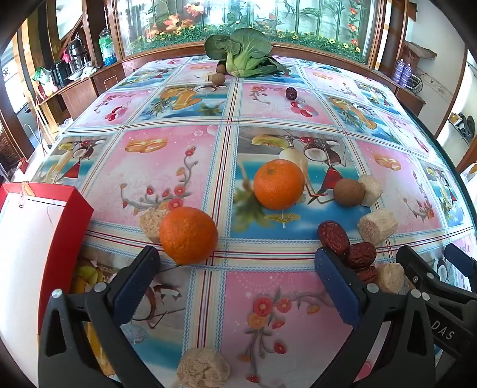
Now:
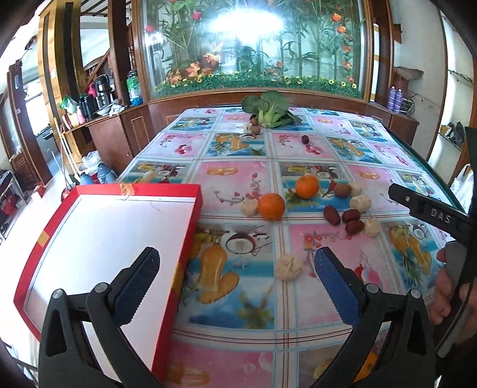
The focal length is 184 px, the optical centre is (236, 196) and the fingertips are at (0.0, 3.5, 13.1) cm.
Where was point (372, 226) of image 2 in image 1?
[392, 279]
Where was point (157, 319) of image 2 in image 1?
out of view
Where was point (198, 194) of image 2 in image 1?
[72, 201]
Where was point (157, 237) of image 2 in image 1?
[33, 267]
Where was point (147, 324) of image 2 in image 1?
out of view
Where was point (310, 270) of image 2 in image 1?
[251, 370]
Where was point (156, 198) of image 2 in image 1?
[50, 201]
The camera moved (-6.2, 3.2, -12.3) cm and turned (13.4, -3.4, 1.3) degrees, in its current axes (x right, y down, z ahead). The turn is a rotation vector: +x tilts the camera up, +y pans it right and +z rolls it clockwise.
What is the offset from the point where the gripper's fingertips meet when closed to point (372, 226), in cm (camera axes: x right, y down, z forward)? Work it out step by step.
In image 1: (392, 279)
Lens distortion: too large to triangulate
Depth by eye ≈ 18.3 cm
Right of the camera ≈ 17.2 cm
Down from the camera ≈ 3.7 cm
Offset = (right, down, depth) − fingertips = (17.2, 3.7, 18.3) − (0.0, 3.5, 13.1) = (17.2, 0.2, 5.2) cm
Is that point where the fingertips would close? no
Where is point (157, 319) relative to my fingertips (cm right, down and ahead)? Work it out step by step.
In image 1: out of view, so can't triangulate
Depth by eye ≈ 12.2 cm
Right of the camera ≈ -6.8 cm
Down from the camera ≈ 10.6 cm
Offset = (right, down, depth) − fingertips = (-6.8, 10.6, 12.2) − (0.0, 3.5, 13.1) = (-6.8, 7.1, -0.9) cm
Is that point where the fingertips would close? no
